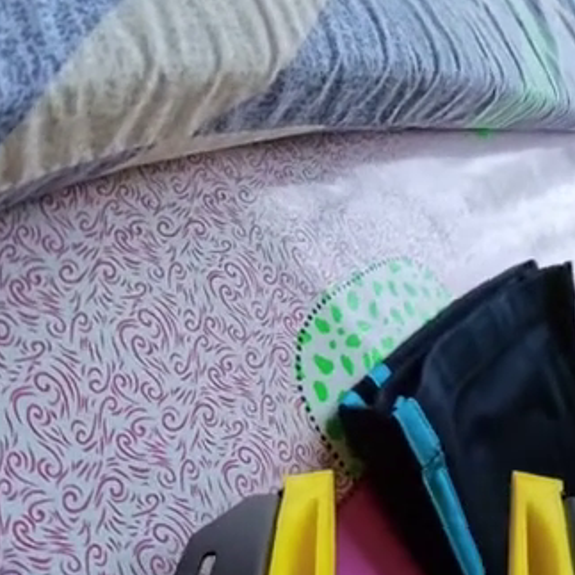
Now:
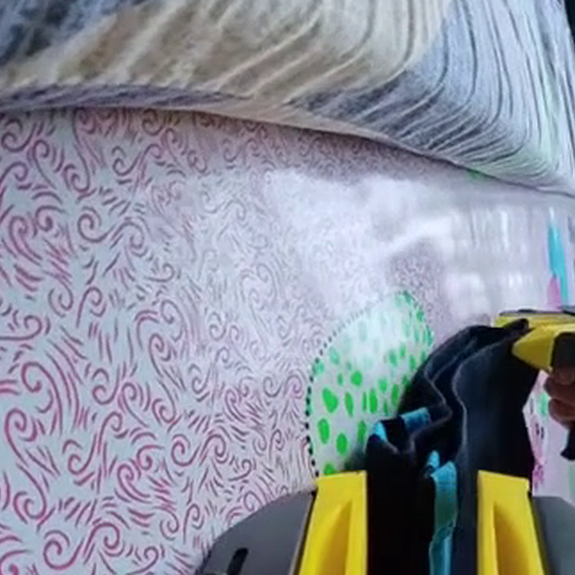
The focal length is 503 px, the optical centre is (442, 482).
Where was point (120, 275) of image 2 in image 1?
[99, 300]
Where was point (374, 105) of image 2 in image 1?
[279, 107]
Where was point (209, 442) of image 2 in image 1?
[197, 410]
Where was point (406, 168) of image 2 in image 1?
[381, 147]
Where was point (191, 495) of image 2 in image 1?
[184, 453]
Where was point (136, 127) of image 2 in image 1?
[92, 193]
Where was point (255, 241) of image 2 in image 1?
[218, 247]
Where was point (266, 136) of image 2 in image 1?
[212, 162]
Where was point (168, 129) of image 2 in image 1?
[120, 186]
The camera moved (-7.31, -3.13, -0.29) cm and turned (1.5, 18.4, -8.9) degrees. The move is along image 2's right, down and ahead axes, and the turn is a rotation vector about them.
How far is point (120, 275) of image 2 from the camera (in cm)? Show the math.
Same point in image 1: (99, 300)
Lens distortion: too large to triangulate
Estimated depth ≈ 11.7 cm
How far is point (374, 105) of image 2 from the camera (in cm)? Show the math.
Same point in image 1: (279, 107)
Lens distortion: too large to triangulate
Estimated depth ≈ 15.8 cm
